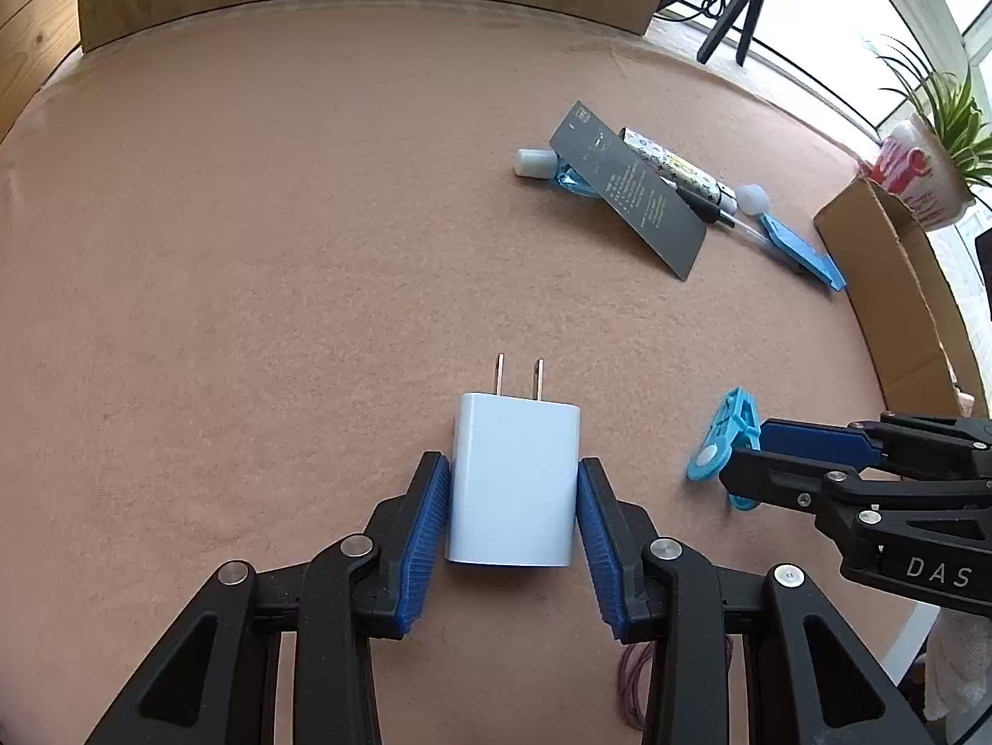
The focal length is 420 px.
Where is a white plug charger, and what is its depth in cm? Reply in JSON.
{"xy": [515, 435], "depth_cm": 11.4}
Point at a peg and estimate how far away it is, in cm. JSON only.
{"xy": [722, 435], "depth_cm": 14.8}
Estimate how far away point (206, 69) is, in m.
0.16
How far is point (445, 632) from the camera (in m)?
0.11
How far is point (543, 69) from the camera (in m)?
0.23
